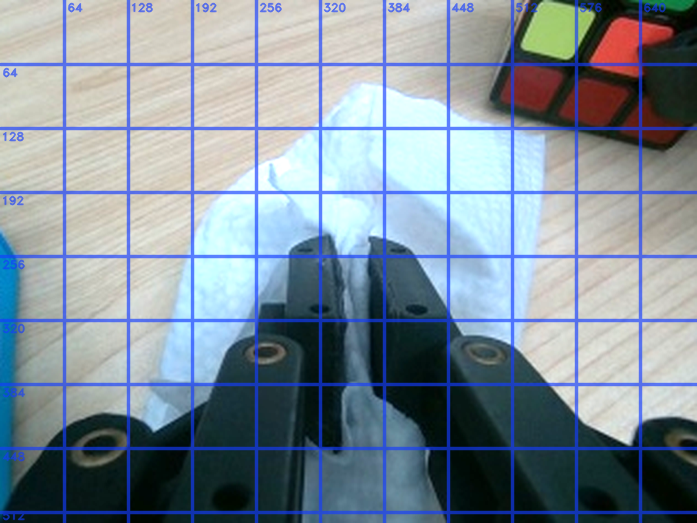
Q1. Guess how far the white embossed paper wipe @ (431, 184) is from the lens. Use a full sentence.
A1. The distance between the camera and the white embossed paper wipe @ (431, 184) comes out to 0.119 metres.

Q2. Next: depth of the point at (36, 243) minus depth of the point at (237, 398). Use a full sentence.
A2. The depth of the point at (36, 243) exceeds that of the point at (237, 398) by 0.072 metres.

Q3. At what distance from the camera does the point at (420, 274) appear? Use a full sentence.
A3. In this image, the depth of the point at (420, 274) is roughly 0.086 metres.

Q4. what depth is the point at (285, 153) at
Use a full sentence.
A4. The point at (285, 153) has a depth from the camera of 0.145 metres.

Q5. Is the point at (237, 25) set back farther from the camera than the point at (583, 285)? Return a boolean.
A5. true

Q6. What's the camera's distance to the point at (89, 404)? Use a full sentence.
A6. Seen from the camera, the point at (89, 404) lies at a depth of 0.109 metres.

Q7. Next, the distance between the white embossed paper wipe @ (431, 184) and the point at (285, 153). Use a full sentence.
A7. The distance from the white embossed paper wipe @ (431, 184) to the point at (285, 153) is 0.049 metres.

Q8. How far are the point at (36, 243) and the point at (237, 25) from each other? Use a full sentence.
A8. The distance of the point at (36, 243) from the point at (237, 25) is about 0.114 metres.

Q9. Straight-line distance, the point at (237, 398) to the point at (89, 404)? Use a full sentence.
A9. The Euclidean distance from the point at (237, 398) to the point at (89, 404) measures 0.072 metres.

